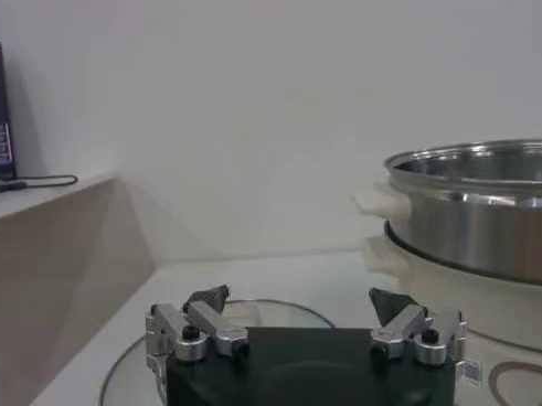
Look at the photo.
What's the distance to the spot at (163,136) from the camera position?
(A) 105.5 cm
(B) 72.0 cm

(B)

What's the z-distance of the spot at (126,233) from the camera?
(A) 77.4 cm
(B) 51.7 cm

(A)

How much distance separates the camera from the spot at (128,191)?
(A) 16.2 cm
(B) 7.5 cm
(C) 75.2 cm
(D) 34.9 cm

(C)

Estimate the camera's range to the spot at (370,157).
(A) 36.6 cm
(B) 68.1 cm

(B)

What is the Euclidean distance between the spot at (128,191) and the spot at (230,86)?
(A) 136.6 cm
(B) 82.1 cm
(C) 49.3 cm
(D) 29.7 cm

(D)

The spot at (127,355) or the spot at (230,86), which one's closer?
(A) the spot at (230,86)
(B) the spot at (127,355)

(B)

